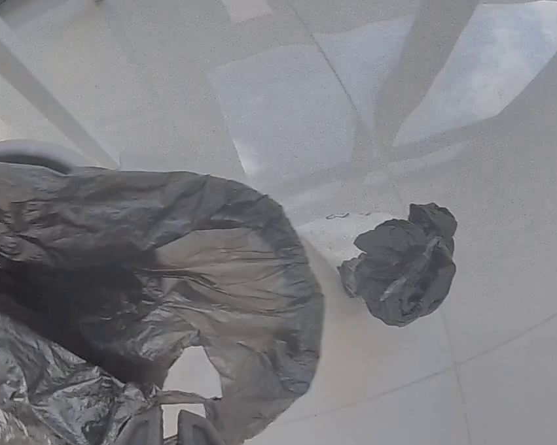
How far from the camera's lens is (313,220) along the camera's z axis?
388mm

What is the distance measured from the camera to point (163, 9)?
1.555 ft

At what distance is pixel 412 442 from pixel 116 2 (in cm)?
76.0

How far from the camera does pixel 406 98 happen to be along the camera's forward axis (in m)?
0.430

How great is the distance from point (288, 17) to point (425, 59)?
0.200 metres

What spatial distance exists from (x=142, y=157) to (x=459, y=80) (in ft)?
1.443

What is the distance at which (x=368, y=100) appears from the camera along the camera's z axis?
16.88 inches

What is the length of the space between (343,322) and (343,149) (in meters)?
0.196

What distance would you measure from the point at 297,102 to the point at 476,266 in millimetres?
285

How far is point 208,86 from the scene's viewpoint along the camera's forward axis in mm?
435

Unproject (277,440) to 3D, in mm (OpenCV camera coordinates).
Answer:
(12, 234, 331)

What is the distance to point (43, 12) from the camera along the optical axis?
477 millimetres

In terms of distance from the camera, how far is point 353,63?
445 mm

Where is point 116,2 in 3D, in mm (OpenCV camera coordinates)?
(-252, -392, 479)

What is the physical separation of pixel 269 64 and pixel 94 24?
31.3 centimetres

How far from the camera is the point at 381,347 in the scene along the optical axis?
0.358m

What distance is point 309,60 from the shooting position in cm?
44.7

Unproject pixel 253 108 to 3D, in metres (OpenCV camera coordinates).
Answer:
(-0.027, -0.146, 0.426)
